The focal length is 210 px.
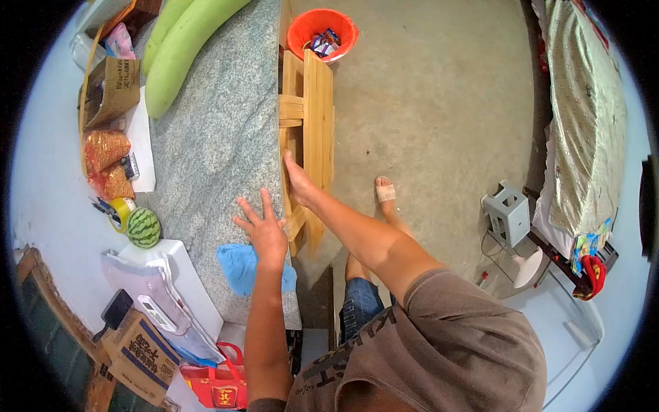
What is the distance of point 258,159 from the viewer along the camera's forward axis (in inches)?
16.61

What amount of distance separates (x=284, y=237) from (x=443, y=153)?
986mm

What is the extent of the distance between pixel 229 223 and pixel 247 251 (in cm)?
8.5

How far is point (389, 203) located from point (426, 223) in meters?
0.357

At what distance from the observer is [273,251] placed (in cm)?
40.3

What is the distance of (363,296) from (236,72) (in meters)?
0.772

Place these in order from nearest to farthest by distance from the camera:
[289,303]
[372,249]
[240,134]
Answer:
1. [372,249]
2. [240,134]
3. [289,303]

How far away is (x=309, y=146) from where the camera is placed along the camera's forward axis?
595mm

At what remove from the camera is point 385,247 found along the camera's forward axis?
0.345 meters

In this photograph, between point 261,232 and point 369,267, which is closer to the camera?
point 369,267

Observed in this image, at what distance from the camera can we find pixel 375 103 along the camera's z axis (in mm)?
921

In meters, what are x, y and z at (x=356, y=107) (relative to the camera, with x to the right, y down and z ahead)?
(0.106, -0.481, 0.936)

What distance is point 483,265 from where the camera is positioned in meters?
1.416

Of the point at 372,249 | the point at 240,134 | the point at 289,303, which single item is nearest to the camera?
the point at 372,249

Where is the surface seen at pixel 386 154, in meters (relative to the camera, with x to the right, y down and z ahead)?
(0.264, -0.271, 1.031)

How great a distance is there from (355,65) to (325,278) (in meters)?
1.269

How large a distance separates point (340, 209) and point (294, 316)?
1.538 feet

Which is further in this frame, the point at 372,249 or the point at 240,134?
the point at 240,134

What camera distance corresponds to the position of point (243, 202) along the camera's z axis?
0.454 meters

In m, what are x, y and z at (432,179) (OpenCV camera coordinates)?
(0.554, -0.159, 1.109)

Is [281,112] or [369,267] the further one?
[281,112]

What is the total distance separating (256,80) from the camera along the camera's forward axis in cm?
35.0

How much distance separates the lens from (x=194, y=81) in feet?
1.096
